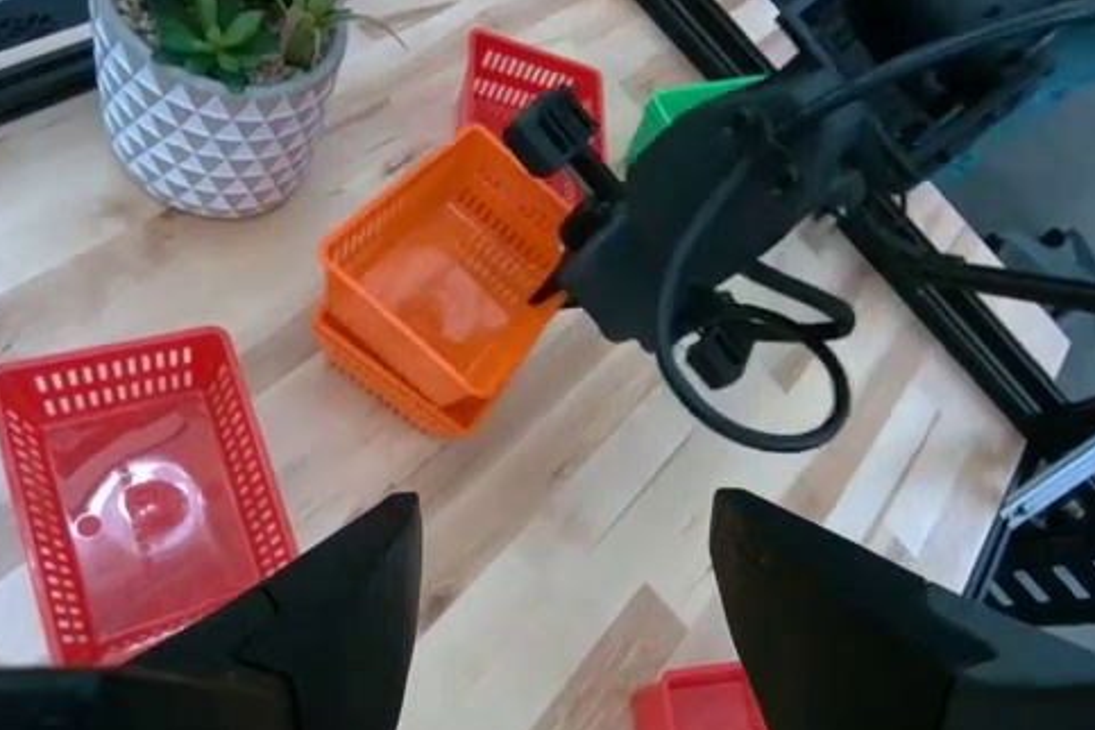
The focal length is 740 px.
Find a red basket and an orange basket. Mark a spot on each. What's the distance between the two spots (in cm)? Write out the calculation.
Red basket: at (157, 533), depth: about 40.2 cm
Orange basket: at (450, 422), depth: about 44.8 cm
Offset in the image plane: about 16.9 cm
Depth offset = 44.8 - 40.2 = 4.6 cm
Total distance = sqrt(offset in the image plane^2 + depth offset^2) = sqrt(16.9^2 + 4.6^2) = 17.5 cm
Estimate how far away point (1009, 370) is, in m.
0.766
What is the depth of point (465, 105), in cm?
54.7
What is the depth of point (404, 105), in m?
0.579
